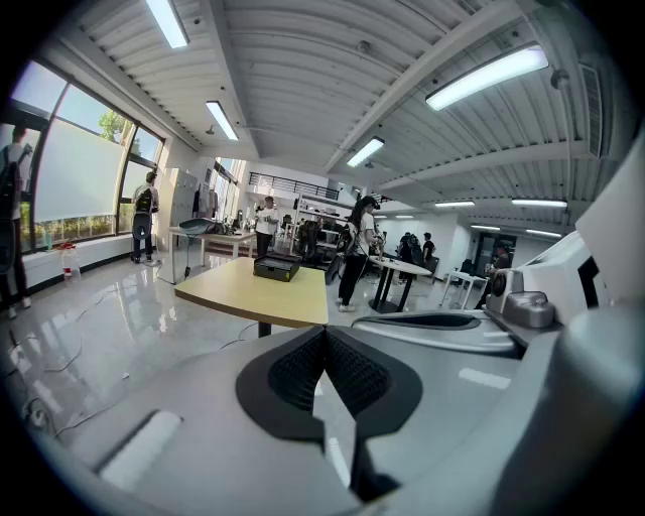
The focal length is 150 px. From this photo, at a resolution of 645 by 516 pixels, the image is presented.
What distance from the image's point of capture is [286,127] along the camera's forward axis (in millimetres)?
4723

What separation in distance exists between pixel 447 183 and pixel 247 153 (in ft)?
35.061

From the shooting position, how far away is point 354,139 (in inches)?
185.89

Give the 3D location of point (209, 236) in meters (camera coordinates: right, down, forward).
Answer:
(-2.707, -0.428, 2.978)

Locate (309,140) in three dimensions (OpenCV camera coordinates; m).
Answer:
(-0.722, -4.847, 5.534)

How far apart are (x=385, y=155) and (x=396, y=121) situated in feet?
7.443

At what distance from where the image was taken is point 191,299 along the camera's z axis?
84.7cm

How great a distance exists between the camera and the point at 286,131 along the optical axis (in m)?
4.932

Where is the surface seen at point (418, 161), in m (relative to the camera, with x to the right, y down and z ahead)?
(3.973, -4.046, 5.404)

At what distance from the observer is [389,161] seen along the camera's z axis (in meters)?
6.078

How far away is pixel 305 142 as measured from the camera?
5714 mm

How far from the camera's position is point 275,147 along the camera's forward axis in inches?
251.23

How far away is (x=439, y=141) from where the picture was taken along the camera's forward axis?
3.714 meters

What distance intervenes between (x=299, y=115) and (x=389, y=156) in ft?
13.137

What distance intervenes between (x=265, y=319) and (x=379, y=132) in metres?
6.066

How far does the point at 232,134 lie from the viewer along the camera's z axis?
4184 mm
